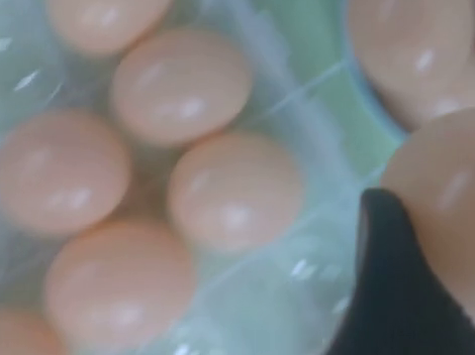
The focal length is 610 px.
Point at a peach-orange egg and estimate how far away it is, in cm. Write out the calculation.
Pixel: (234, 196)
Edges: (175, 222), (294, 162)
Span in the image = sqrt((294 - 175)**2 + (222 - 162)**2) = 133 px
Real span ~ 5.1 cm
Distance = focal length * real span / span in the image = 610 * 5.1 / 133 = 23.4 cm
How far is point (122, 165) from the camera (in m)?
0.23
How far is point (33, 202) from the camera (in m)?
0.22
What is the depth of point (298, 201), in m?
0.24
